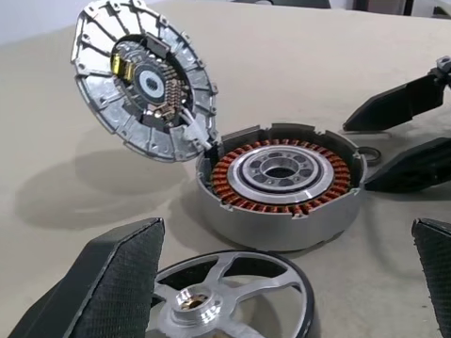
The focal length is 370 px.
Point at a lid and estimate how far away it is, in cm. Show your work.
Position in the image: (144, 82)
Edges: (97, 1), (189, 158)
Size in pixels = sqrt((189 - 97)**2 + (158 - 1)**2) = 182 px
True size ~ 9.1 cm
Depth = focal length * true size / size in pixels = 370 * 9.1 / 182 = 18.5 cm
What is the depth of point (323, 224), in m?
0.181
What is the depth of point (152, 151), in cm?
19.0
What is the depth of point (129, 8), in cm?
20.1
